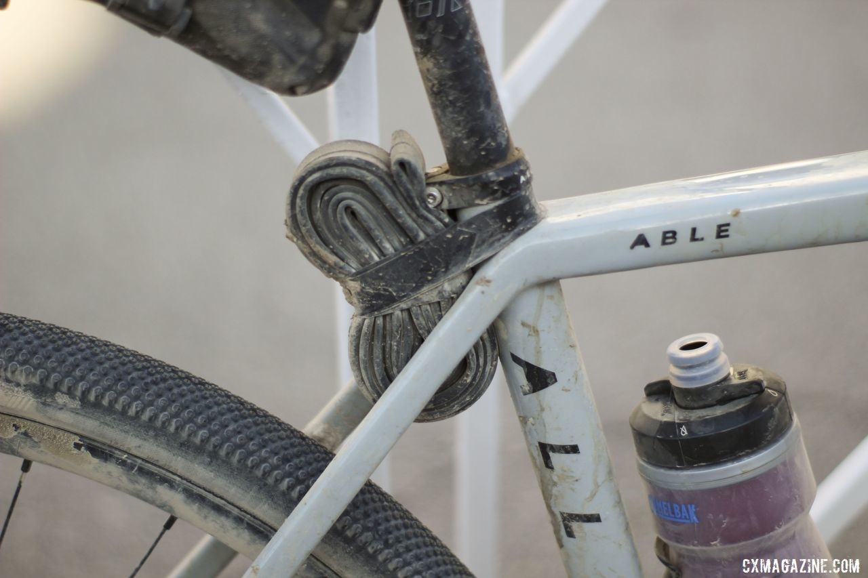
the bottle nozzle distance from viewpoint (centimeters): 55.7
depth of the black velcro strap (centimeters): 53.3
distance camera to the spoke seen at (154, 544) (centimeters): 62.0
